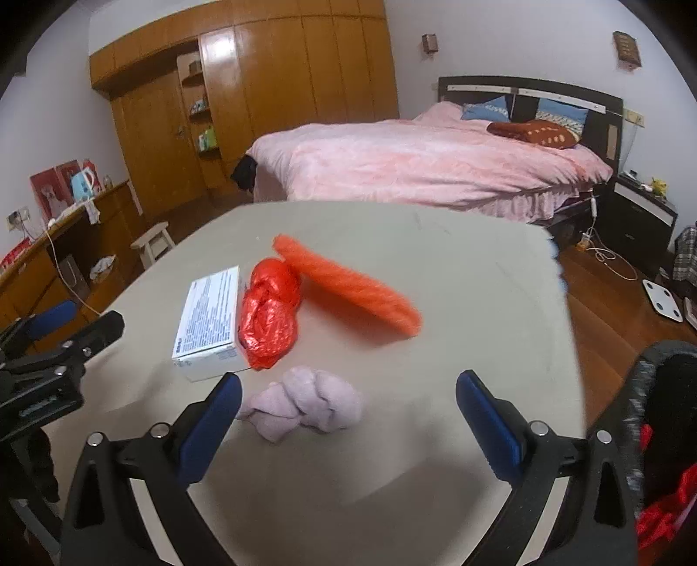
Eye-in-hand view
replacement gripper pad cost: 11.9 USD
Camera distance of point (x=465, y=123)? Reply in plain English.
=> The depth of point (x=465, y=123) is 1569 mm.
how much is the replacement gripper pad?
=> 11.9 USD
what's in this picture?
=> A gripper's view of a pale tabletop in a bedroom, holding a white box, a shiny red wrapped item, an orange strip-like object and a bunched pale pink cloth, with a pink-covered bed behind.
